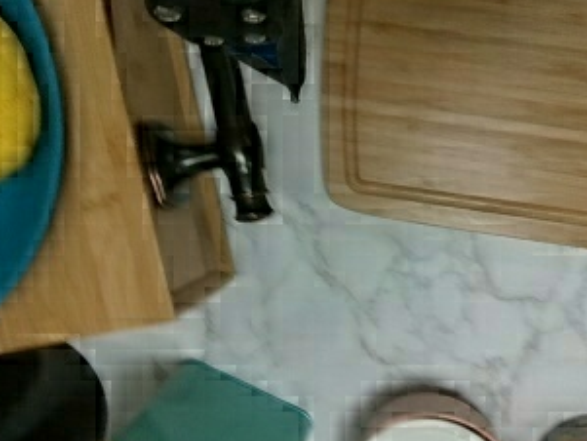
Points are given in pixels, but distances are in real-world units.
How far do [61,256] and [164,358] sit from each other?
0.547 feet

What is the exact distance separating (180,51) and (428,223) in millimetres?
214

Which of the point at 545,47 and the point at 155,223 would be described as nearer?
the point at 155,223

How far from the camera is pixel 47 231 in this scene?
0.34 meters

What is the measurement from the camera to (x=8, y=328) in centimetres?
34.8

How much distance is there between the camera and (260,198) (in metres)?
0.36

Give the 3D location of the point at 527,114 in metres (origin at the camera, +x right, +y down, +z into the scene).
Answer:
(0.158, -0.072, 0.397)

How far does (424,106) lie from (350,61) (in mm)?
60

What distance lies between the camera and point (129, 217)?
1.083 feet

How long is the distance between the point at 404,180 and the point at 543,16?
140mm

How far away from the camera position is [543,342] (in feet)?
1.39

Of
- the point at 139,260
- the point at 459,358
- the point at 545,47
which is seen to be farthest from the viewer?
the point at 459,358

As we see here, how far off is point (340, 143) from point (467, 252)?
4.75 inches

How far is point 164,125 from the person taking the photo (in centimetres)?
38.0

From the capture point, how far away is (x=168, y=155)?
357mm

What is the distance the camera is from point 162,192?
352mm

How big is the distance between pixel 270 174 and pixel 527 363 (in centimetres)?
23.3

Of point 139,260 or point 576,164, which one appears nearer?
point 139,260

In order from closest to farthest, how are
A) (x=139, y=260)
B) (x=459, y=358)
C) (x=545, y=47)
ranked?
(x=139, y=260)
(x=545, y=47)
(x=459, y=358)

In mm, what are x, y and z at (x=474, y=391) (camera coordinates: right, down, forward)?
(134, 126, 437)

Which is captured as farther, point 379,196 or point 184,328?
point 184,328

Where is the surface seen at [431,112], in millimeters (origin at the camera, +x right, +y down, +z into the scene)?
(95, -74, 408)

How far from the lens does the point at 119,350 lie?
48.2 cm
